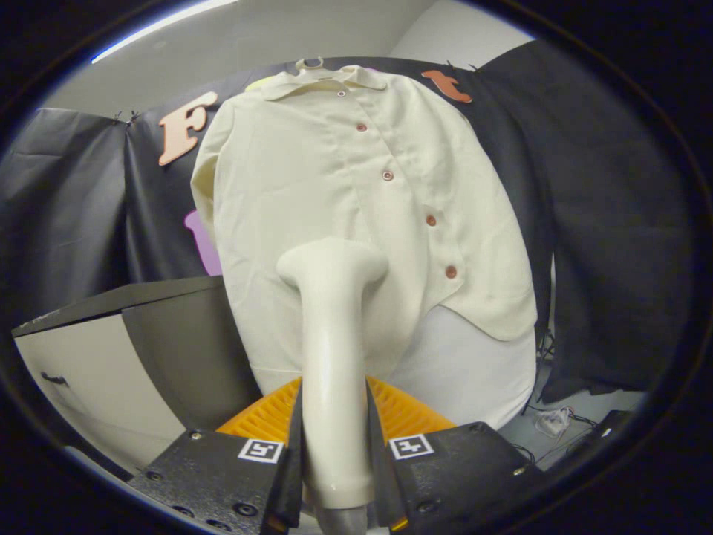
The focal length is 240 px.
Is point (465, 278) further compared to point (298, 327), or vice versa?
point (465, 278)

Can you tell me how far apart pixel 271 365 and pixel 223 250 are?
166 millimetres

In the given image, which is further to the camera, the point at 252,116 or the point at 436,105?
the point at 436,105

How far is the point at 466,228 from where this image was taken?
0.30m

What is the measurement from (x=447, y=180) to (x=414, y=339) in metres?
0.26

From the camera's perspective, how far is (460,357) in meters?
0.27

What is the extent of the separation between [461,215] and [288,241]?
9.10 inches

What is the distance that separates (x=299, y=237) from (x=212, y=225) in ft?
0.40

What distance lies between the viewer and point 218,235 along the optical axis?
0.862 feet

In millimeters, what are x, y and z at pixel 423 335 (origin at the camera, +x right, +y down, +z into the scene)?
(84, 95, 282)

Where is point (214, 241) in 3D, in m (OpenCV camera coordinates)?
(-0.181, -0.040, 0.272)

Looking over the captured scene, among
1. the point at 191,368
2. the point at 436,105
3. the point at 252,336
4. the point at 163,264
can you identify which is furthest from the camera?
the point at 163,264

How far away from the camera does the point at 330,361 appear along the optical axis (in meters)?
0.12

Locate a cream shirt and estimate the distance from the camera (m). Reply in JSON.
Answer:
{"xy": [332, 208], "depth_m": 0.281}

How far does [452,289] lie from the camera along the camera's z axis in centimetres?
29.7

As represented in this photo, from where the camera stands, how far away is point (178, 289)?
173 millimetres

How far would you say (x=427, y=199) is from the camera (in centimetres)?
30.6

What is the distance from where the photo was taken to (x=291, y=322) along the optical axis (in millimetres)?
251

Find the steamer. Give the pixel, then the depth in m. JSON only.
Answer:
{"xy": [332, 357], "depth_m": 0.123}

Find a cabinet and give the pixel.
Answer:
(116,357)

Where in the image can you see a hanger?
(307, 68)
